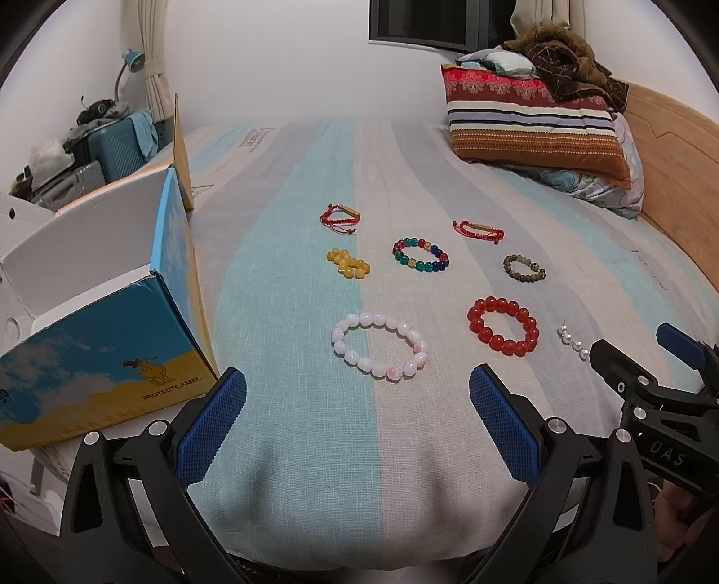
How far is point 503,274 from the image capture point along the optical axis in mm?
306

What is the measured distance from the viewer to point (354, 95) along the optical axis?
3.249ft

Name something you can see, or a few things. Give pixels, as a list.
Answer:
- pearl string (572, 341)
- pink-white bead bracelet (379, 344)
- brown bead bracelet (523, 268)
- red bead bracelet (503, 325)
- multicolour bracelet (420, 254)
- yellow bead bracelet (348, 263)

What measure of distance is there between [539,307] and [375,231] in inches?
9.10

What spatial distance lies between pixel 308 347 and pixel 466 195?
47.0cm

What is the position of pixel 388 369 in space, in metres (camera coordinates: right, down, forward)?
(0.023, 0.057, 0.206)

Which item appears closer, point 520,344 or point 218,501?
point 218,501

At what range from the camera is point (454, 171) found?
0.664m

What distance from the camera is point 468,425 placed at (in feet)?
0.570

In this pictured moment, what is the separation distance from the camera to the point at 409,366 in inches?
8.09

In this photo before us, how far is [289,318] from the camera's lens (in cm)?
24.5

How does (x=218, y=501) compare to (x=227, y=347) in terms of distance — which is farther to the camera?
(x=227, y=347)

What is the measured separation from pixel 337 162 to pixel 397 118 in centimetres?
67.3

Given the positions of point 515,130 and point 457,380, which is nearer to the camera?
point 457,380

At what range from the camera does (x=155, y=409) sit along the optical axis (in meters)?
0.163

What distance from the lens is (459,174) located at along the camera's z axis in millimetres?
651

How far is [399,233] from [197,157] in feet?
2.731

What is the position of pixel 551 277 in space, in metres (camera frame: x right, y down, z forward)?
(0.263, -0.024, 0.308)
